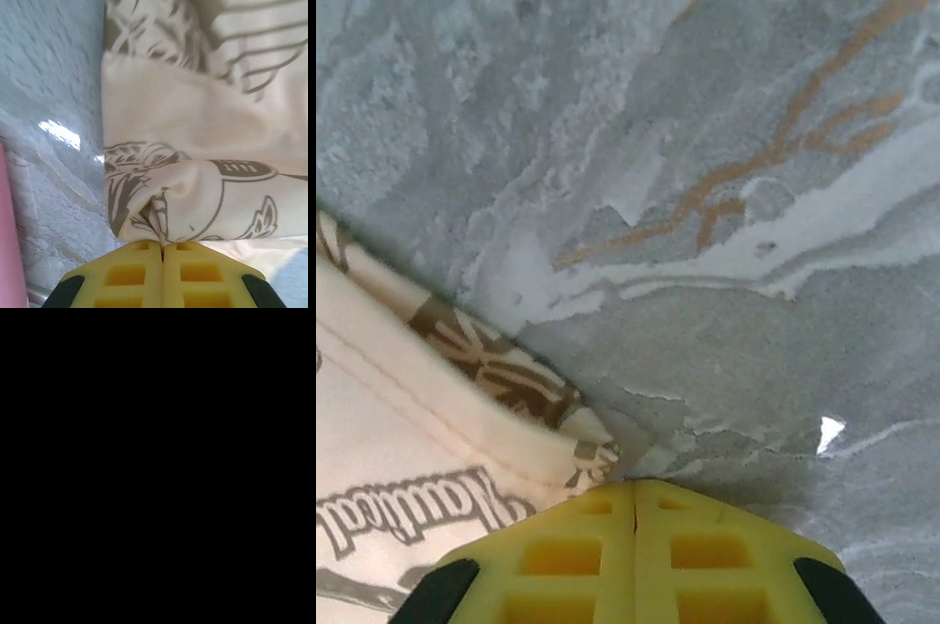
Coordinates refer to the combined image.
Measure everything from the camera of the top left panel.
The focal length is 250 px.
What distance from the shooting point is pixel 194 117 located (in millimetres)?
128

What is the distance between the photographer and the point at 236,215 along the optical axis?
0.333 ft

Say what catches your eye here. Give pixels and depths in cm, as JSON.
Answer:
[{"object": "t-shirt", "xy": [237, 129], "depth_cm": 13.1}]

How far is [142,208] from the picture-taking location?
8.9cm

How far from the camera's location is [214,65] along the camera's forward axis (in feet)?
0.393

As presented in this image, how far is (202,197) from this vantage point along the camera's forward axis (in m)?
0.098

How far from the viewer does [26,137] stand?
0.123 m

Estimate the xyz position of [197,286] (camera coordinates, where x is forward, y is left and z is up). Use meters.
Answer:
(0.058, -0.010, -0.031)

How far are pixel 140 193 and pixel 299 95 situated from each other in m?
0.098

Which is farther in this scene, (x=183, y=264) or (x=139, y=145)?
(x=139, y=145)

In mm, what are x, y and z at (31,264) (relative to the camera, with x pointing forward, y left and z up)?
(153, 74, -67)

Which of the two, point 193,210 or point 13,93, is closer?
point 193,210

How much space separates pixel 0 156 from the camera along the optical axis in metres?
0.117

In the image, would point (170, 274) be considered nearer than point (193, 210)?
Yes

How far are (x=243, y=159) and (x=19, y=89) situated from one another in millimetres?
114

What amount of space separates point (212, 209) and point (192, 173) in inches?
0.64

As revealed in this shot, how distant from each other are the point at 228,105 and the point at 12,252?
0.434 feet

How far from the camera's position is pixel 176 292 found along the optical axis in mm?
56
